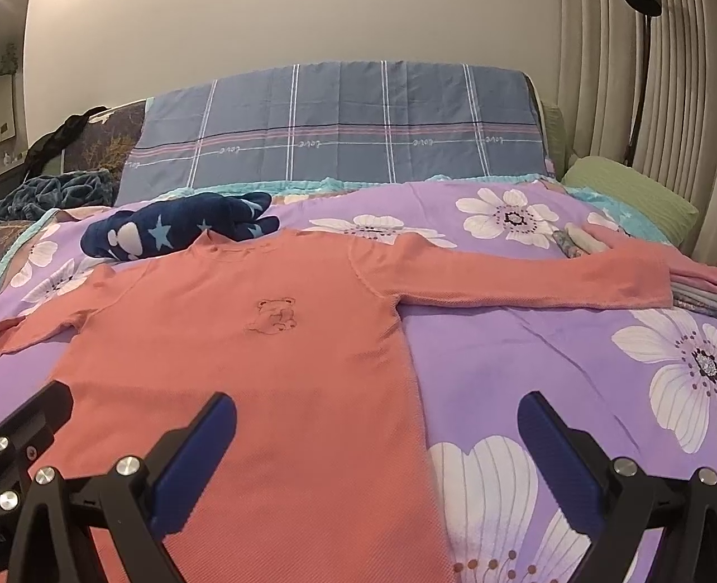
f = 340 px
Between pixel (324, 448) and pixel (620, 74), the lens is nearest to pixel (324, 448).
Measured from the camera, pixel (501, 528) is 15.2 centimeters away.
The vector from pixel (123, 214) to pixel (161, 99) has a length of 80.7 centimeters.
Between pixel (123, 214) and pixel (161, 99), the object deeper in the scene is pixel (161, 99).
